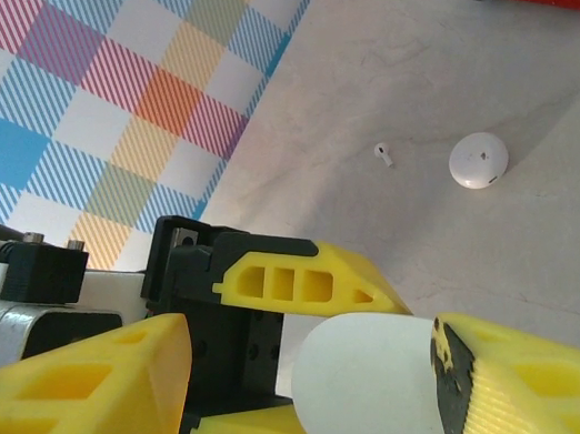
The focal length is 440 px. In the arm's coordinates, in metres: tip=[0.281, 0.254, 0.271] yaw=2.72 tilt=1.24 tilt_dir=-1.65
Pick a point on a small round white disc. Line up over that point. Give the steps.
Small round white disc: at (479, 158)
Spot straight below the gripper: (405, 364)
Offset right in the image ≈ -0.029 m (measured in the arm's xy plane; from this camera angle, the point appears right of the landing spot)
Offset up in the image ≈ 0.197 m
Image right, in the arm's axes = (cos(yaw), sin(yaw)) = (cos(2.72), sin(2.72)) = (-0.912, 0.409)
Image up, in the arm's axes = (-sin(yaw), cos(yaw)) = (-0.409, -0.912)
Move = offset right × image right + offset up × image up = -0.029 × (-0.912, 0.409) + 0.197 × (-0.409, -0.912) = (-0.054, -0.192) m
New position = tip + move = (0.281, 0.254) + (-0.054, -0.192) = (0.227, 0.062) m
Length of the move = √((-0.054)² + (-0.192)²) = 0.199 m
Lined up before the move (within 0.02 m)? 0.199 ≥ 0.02, so no
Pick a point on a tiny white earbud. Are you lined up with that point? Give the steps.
Tiny white earbud: at (380, 150)
Spot straight below the gripper: (405, 364)
Offset right in the image ≈ -0.130 m
Offset up in the image ≈ 0.270 m
Image right, in the arm's axes = (cos(yaw), sin(yaw)) = (cos(2.72), sin(2.72)) = (-0.912, 0.409)
Image up, in the arm's axes = (-sin(yaw), cos(yaw)) = (-0.409, -0.912)
Move = offset right × image right + offset up × image up = -0.130 × (-0.912, 0.409) + 0.270 × (-0.409, -0.912) = (0.008, -0.299) m
New position = tip + move = (0.281, 0.254) + (0.008, -0.299) = (0.289, -0.045) m
Length of the move = √(0.008² + (-0.299)²) = 0.299 m
Lined up (within 0.02 m)? 0.299 ≥ 0.02, so no
